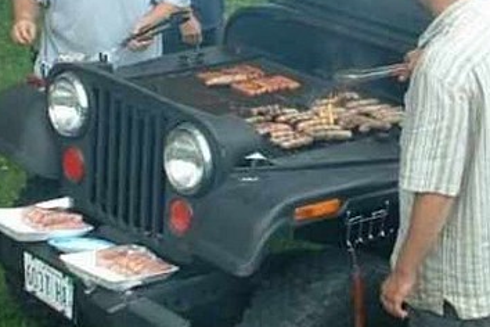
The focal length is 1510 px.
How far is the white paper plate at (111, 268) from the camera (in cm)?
409.8
